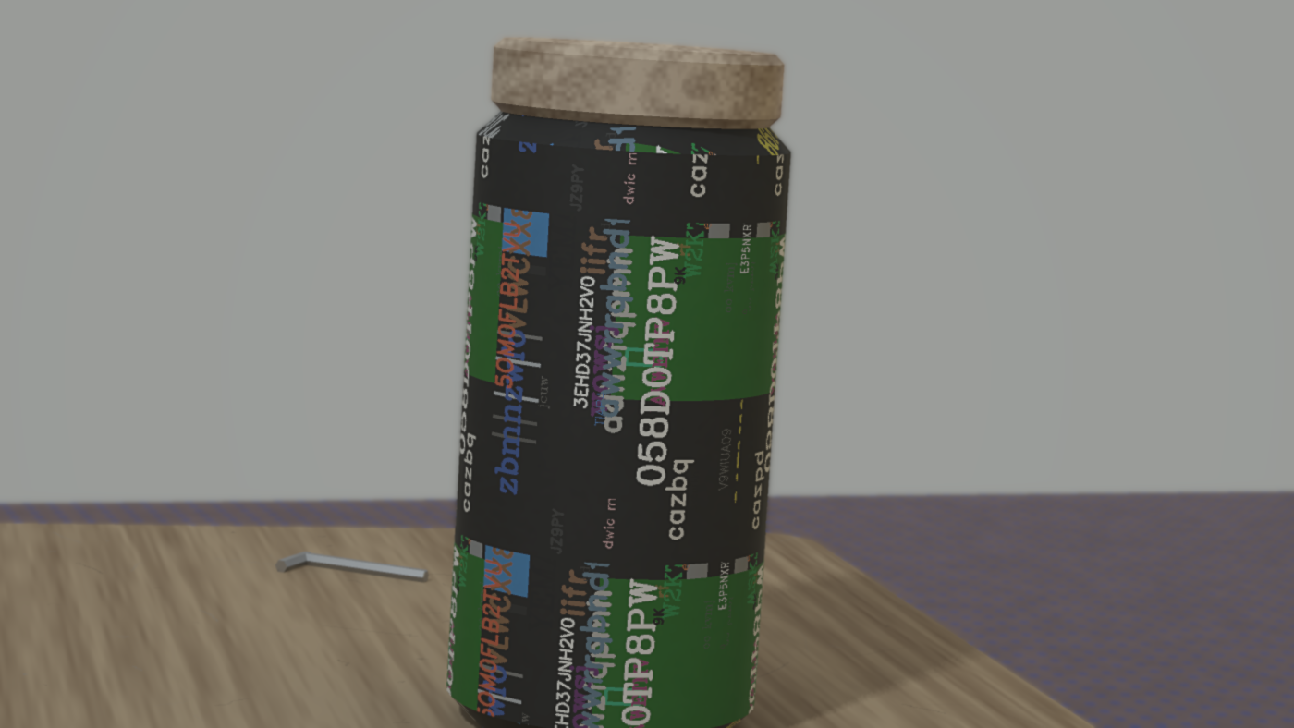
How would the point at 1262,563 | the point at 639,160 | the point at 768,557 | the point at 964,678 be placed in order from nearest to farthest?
the point at 639,160 → the point at 964,678 → the point at 768,557 → the point at 1262,563

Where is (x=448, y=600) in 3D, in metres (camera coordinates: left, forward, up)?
(0.050, 0.727, -0.059)

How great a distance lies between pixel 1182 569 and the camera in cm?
503.0

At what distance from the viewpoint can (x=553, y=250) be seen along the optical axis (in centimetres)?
57.7

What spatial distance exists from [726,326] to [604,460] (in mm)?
36

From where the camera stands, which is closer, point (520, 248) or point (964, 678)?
point (520, 248)

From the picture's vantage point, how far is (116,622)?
0.683 metres

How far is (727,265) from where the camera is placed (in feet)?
1.905

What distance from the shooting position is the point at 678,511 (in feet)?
1.913

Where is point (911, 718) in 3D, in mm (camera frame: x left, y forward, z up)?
(-58, 638, -78)

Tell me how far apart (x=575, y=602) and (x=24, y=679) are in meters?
0.128

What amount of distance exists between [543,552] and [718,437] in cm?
4.2

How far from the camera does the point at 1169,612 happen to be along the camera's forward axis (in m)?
4.668

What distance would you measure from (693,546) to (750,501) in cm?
1.8

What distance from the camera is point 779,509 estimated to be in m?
5.369

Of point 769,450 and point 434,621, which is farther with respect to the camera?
point 434,621

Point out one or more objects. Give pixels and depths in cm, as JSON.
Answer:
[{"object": "jar", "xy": [618, 385], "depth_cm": 57.7}]

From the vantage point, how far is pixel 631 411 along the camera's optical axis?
0.578 metres
